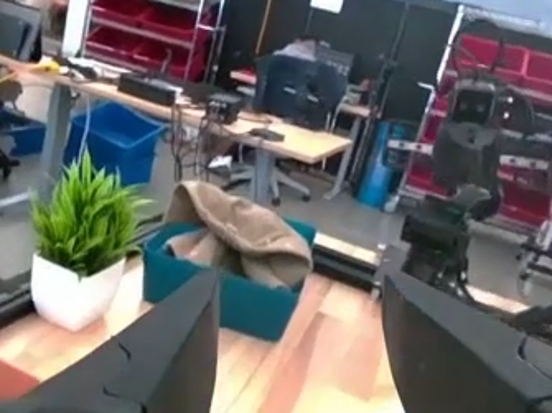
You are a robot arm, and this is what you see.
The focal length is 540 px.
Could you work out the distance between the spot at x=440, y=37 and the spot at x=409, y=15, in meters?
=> 0.298 m
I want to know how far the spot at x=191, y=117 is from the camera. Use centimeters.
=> 225.0 cm
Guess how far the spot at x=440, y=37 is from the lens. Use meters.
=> 4.223 m
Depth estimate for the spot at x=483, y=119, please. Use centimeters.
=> 61.6 cm
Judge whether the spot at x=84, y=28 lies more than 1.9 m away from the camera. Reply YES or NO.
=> YES
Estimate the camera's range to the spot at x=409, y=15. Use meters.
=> 4.242 m
